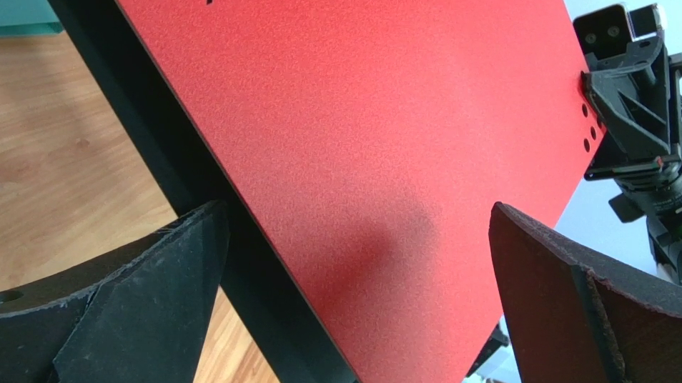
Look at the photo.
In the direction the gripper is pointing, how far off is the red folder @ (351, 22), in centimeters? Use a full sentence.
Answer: The red folder @ (351, 22) lies ahead of the gripper tips, along the gripper axis, by 4.1 cm.
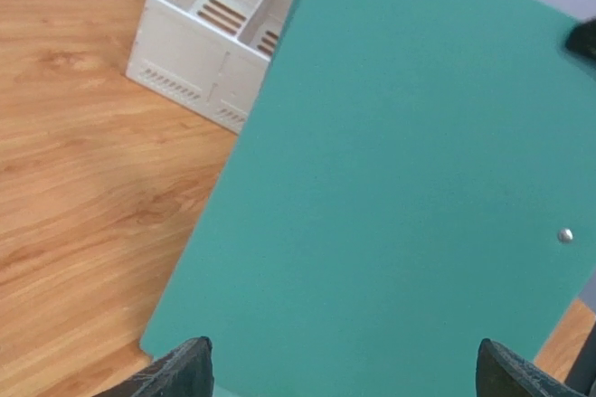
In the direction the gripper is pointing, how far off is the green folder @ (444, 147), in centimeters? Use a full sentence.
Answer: The green folder @ (444, 147) lies ahead of the gripper tips, along the gripper axis, by 20.5 cm.
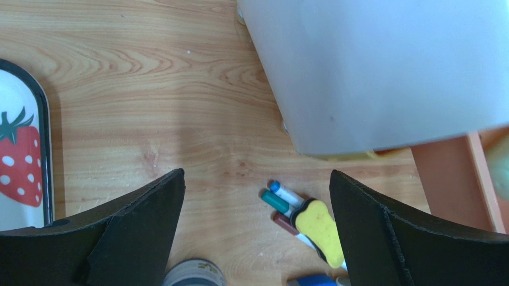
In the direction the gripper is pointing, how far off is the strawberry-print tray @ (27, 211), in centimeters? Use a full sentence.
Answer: The strawberry-print tray @ (27, 211) lies ahead of the gripper tips, along the gripper axis, by 1.7 cm.
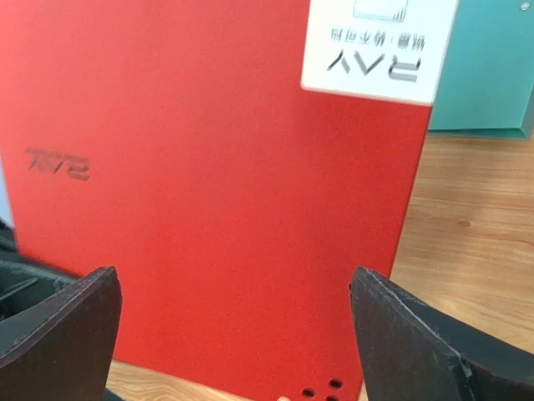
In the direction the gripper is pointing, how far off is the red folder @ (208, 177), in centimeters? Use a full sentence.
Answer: The red folder @ (208, 177) lies ahead of the gripper tips, along the gripper axis, by 10.0 cm.
